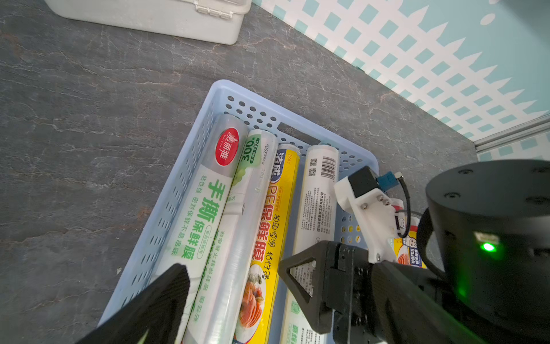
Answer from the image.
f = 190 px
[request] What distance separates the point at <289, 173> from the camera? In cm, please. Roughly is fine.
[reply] 27 cm
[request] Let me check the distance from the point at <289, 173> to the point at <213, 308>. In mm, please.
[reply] 168 mm
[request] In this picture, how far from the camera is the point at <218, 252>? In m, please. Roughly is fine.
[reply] 0.21 m
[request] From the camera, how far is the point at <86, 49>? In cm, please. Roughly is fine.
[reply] 26 cm
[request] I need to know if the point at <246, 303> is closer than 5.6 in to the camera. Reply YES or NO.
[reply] NO
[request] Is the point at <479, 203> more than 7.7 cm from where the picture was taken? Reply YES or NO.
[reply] YES
